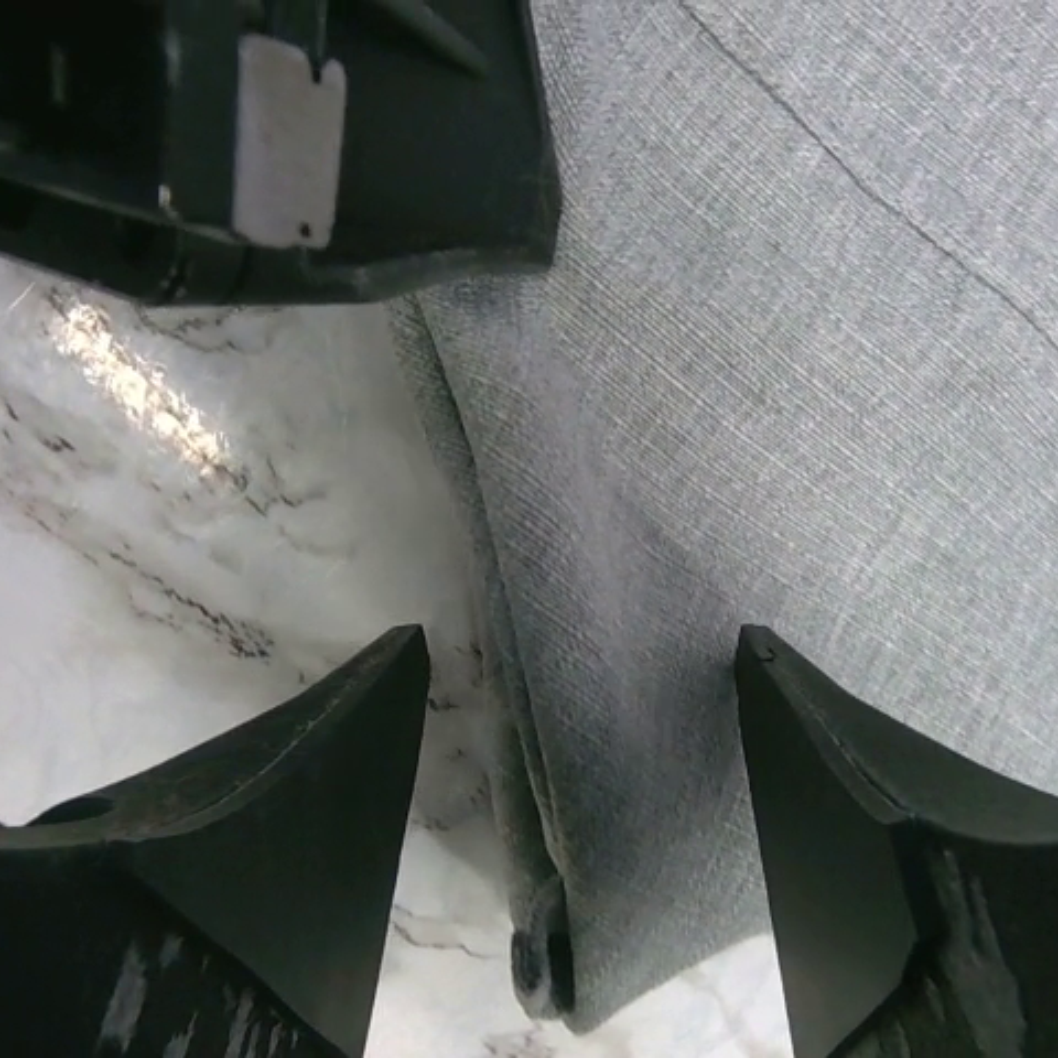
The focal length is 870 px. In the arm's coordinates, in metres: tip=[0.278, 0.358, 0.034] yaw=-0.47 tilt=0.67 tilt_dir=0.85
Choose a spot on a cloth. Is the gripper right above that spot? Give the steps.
Cloth: pixel (909, 362)
Going straight down, the gripper lands at: (579, 648)
Error right in the image ≈ 0.067 m
Error up in the image ≈ 0.047 m
Image right, in the arm's axes = (cos(yaw), sin(yaw)) = (cos(-0.47), sin(-0.47)) = (0.892, -0.453)
Image up, in the arm's axes = (-sin(yaw), cos(yaw)) = (0.453, 0.892)
Move = error right × image right + error up × image up = 0.067 × (0.892, -0.453) + 0.047 × (0.453, 0.892) = (0.081, 0.012) m
New position = tip + move = (0.278, 0.358) + (0.081, 0.012) = (0.359, 0.370) m
Distance to move = √(0.081² + 0.012²) = 0.082 m
Lined up (within 0.02 m)? 0.082 ≥ 0.02, so no
